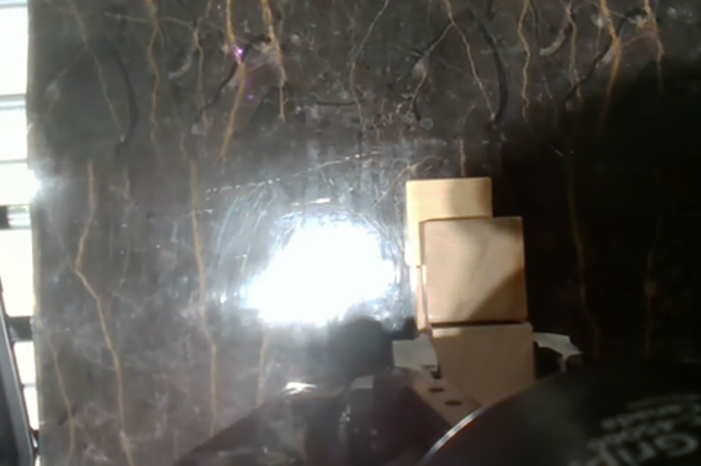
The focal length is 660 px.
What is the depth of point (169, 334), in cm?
25.8
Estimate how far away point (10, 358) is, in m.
0.260
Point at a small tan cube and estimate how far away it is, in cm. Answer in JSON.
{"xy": [474, 289], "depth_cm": 19.5}
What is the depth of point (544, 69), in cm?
25.8
